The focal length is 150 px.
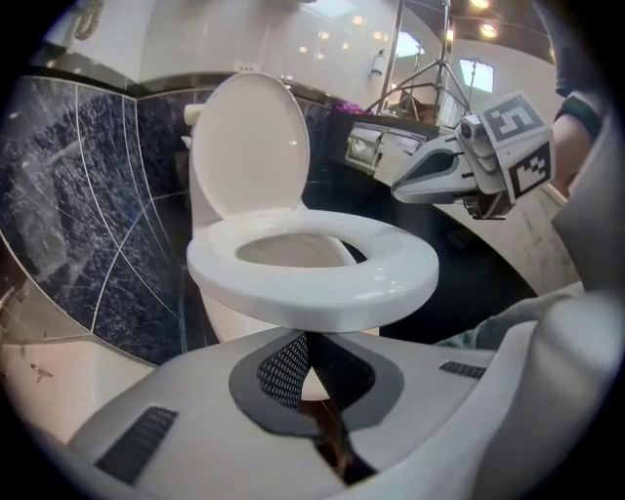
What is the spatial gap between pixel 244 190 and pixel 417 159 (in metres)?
0.429

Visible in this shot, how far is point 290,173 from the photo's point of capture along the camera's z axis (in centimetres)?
45.9

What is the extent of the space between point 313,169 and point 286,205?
395mm

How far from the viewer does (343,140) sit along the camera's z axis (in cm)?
57.1

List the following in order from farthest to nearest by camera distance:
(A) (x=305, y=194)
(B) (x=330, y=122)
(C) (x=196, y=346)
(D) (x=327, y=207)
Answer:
(D) (x=327, y=207) → (A) (x=305, y=194) → (B) (x=330, y=122) → (C) (x=196, y=346)

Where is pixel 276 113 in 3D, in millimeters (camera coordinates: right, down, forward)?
(-100, -406, 349)

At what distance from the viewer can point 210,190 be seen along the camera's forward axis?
13.83 inches

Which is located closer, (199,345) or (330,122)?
(199,345)

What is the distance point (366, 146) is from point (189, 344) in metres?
1.058

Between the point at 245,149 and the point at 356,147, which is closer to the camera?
the point at 245,149

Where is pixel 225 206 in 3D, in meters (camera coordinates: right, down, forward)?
(-0.251, -0.123, 0.394)

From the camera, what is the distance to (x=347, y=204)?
1.015m

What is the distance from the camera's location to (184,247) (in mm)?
639

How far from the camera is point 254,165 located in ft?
1.288

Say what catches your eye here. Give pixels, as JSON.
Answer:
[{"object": "white toilet bowl", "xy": [227, 314]}]

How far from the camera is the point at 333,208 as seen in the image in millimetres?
1022

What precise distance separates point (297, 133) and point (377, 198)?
637 millimetres

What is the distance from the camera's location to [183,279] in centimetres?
64.7
